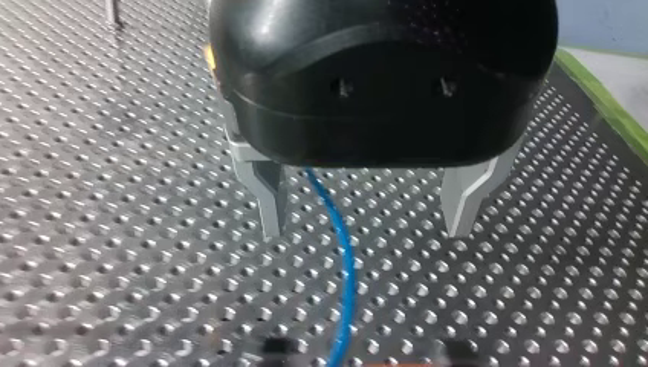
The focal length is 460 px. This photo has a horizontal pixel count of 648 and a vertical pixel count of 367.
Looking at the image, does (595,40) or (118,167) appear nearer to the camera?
(118,167)

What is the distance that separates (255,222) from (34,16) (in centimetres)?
37.4

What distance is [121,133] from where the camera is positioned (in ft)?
1.20

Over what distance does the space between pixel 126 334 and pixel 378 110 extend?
0.684 feet

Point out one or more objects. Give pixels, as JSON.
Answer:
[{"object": "blue cable", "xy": [349, 268]}]

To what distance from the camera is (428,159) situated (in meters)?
0.10

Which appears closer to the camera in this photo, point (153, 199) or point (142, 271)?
point (142, 271)

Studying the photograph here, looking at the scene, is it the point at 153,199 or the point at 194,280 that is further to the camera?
the point at 153,199

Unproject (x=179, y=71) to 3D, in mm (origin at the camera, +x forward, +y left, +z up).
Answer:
(454, 145, 120)

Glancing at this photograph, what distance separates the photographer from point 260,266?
0.29 metres

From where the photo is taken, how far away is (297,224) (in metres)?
0.32

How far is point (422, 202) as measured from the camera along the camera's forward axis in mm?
364

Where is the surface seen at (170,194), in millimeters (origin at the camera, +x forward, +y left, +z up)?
(324, 110, -1)

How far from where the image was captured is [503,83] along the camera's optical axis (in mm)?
88

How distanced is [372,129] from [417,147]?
0.038ft

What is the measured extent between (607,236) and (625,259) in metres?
0.02

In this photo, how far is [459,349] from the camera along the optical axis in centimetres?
26.9

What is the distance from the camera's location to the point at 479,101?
0.09 metres
